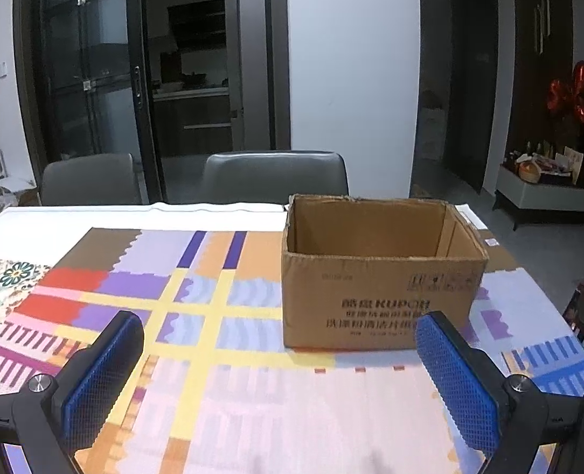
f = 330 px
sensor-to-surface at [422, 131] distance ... 3.30 meters
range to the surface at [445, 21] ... 2.74 meters
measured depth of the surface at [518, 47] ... 1.72 meters
